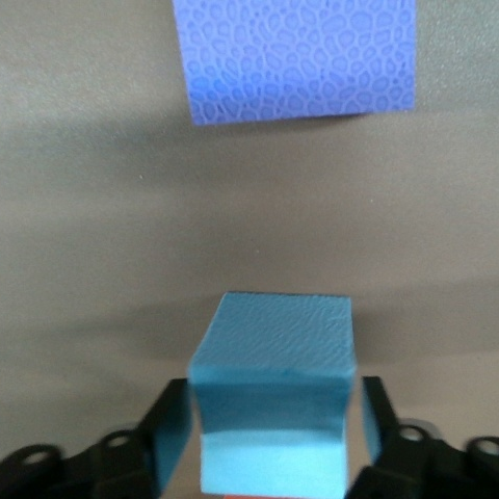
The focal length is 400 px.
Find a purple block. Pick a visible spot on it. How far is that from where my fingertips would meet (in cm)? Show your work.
Where the fingertips would meet: at (276, 397), depth ≈ 16.4 cm
Purple block: at (295, 57), depth ≈ 9.6 cm
Forward = object depth − fingertip depth = 9.6 − 16.4 = -6.8 cm
Right of the fingertips ≈ 0.9 cm
Down from the fingertips ≈ -10.6 cm
Straight-line distance = √(forward² + right² + down²) = √((-6.8)² + 0.9² + (-10.6)²) = 12.6 cm
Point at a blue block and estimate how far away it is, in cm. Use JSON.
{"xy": [270, 401], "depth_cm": 13.7}
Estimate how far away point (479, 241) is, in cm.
17.1
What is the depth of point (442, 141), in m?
0.158
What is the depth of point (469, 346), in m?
0.189
